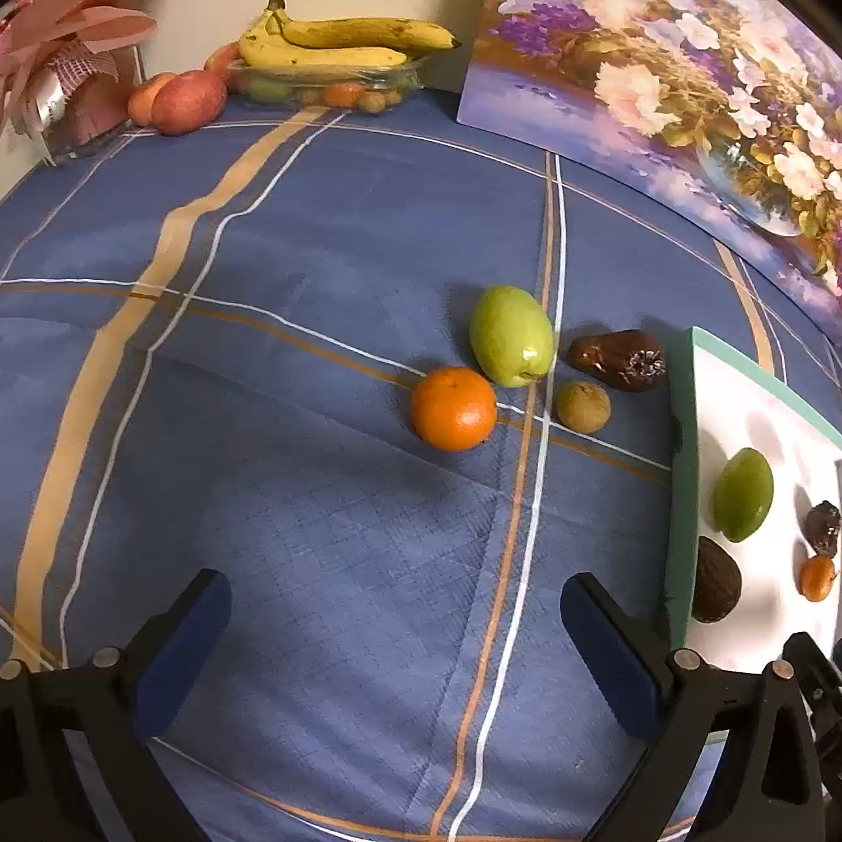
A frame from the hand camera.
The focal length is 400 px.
Starting at the orange at pixel x=452, y=401 in the picture, which direction, left or right, leads horizontally to the dark wrinkled fruit at pixel x=629, y=361?

Right.

To make the dark wrinkled fruit at pixel x=629, y=361's bounding box enclose the orange at pixel x=452, y=401 as well, do you extend it on the left or right side?

Left.

